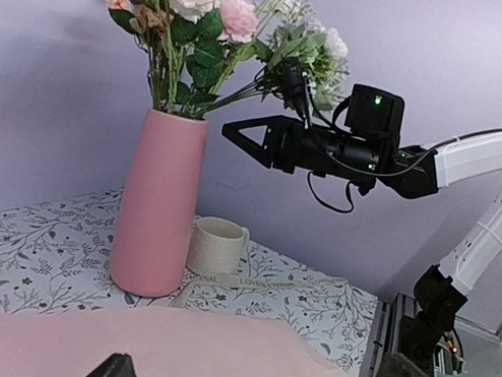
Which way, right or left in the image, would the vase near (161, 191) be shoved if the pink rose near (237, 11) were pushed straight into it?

left

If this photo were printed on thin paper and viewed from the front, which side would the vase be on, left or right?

left

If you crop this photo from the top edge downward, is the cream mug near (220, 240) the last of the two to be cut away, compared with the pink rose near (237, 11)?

yes

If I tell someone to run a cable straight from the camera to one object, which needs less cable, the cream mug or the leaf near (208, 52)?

the leaf

